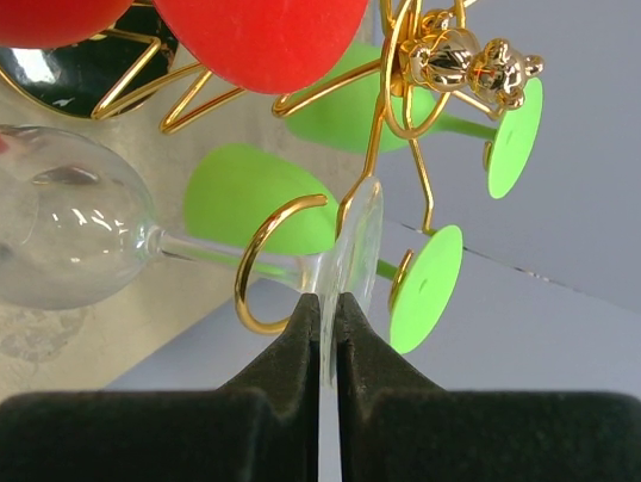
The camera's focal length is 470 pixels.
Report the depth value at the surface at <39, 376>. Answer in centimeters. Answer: 43.2 cm
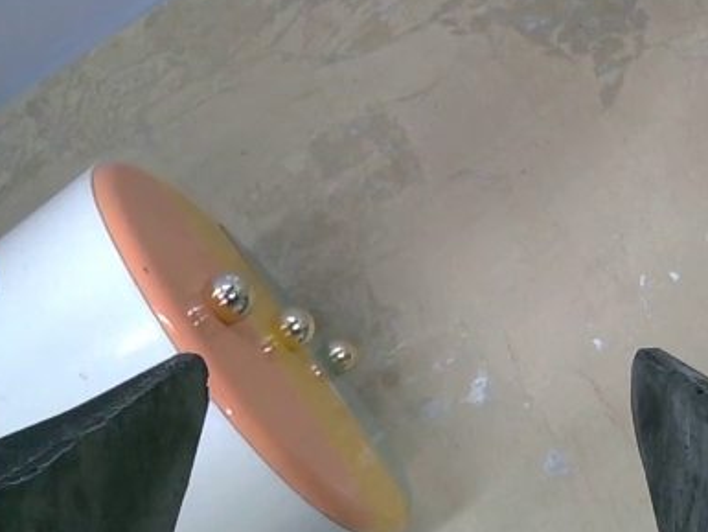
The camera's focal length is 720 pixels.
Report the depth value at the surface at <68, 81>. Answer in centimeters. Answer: 66.5 cm
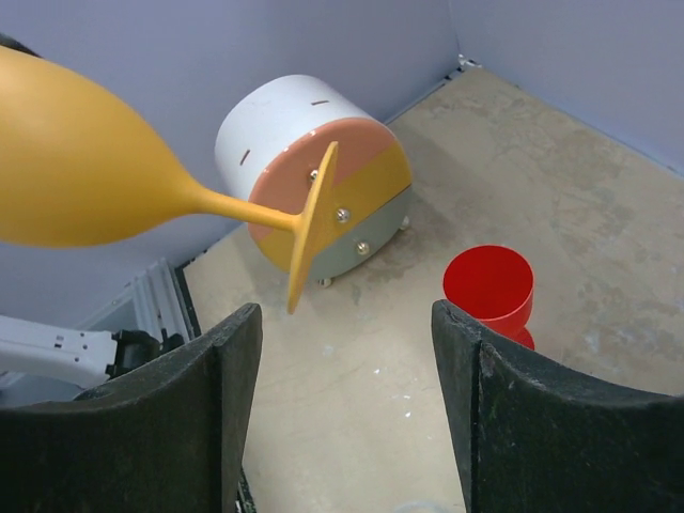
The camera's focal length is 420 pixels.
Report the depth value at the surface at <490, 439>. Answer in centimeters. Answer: 9.1 cm
